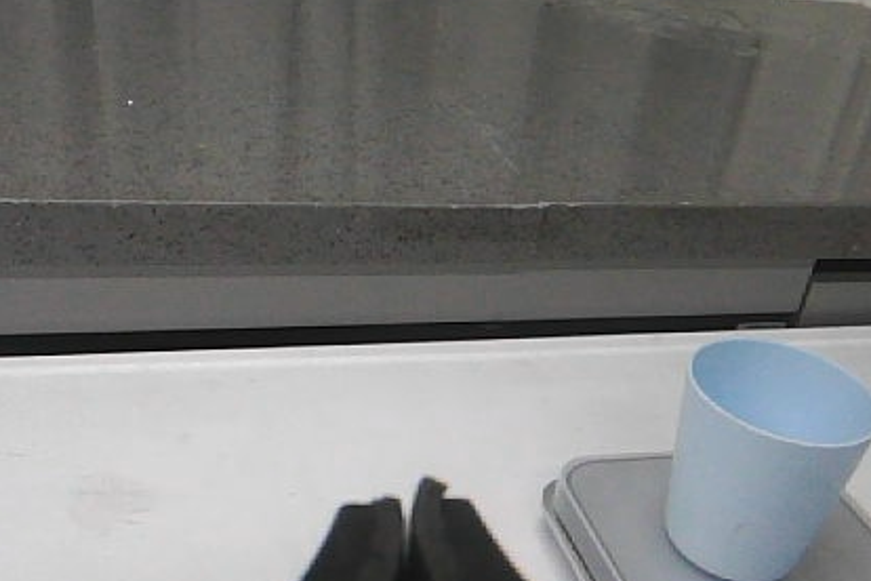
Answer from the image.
If the robot kept only the right half of the image, would the cup still be visible? Yes.
To slide the cup toward the centre of the photo, which side of it should I push, left or right? Right.
